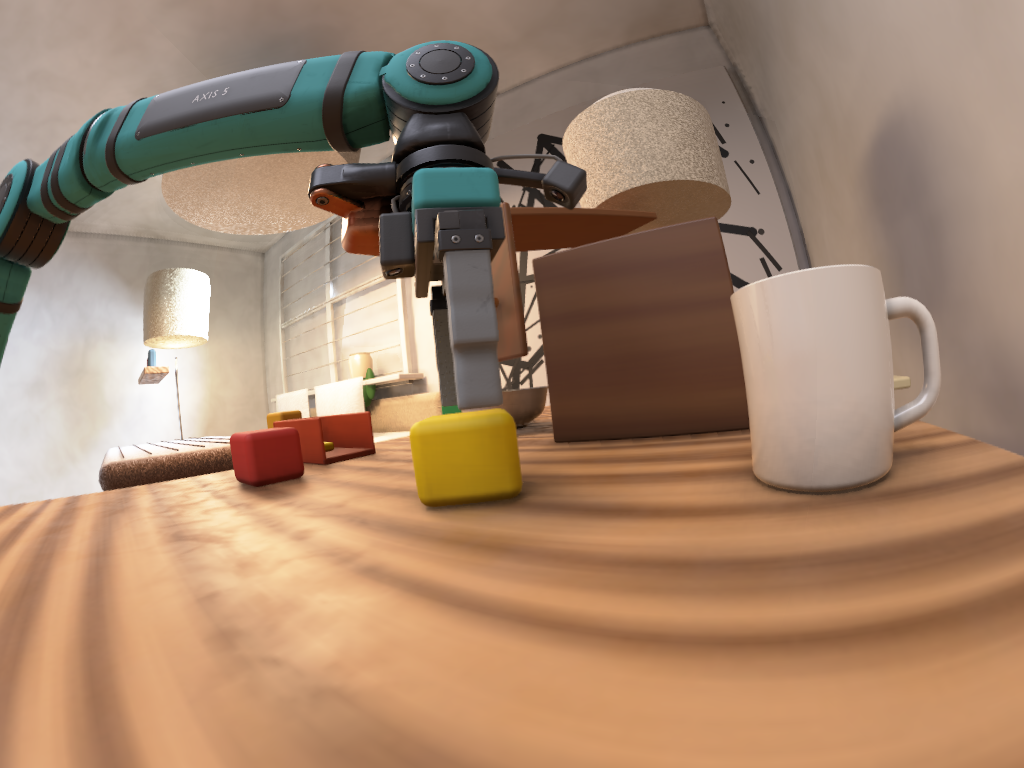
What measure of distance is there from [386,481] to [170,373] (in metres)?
4.666

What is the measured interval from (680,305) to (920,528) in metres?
0.288

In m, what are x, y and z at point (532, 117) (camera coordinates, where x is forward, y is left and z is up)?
(2.228, -0.140, 1.825)

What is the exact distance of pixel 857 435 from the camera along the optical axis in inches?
4.54

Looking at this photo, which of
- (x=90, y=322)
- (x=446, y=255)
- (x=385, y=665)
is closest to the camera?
(x=385, y=665)

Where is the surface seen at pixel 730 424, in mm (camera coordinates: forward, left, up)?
(311, -197, -36)

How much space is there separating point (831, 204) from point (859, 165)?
1.214 feet

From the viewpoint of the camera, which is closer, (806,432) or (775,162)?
(806,432)

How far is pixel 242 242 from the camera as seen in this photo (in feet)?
12.481

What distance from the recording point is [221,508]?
215 mm

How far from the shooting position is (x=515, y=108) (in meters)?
2.289

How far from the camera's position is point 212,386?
360.2 cm

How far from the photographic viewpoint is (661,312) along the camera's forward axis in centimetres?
34.0

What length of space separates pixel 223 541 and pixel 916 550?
284 mm

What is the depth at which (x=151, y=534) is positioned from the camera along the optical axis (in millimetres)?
147

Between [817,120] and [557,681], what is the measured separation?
5.265 feet

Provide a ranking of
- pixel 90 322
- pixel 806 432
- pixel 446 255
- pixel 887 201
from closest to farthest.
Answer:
pixel 806 432 < pixel 446 255 < pixel 887 201 < pixel 90 322

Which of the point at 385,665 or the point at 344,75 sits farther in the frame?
the point at 344,75

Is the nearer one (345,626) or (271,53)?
(345,626)

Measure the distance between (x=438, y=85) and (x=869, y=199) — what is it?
1.208 metres

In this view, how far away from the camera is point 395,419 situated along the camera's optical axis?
8.948 feet

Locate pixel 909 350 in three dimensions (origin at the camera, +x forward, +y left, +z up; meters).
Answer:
(0.633, -1.042, 0.088)

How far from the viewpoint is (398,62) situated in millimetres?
199
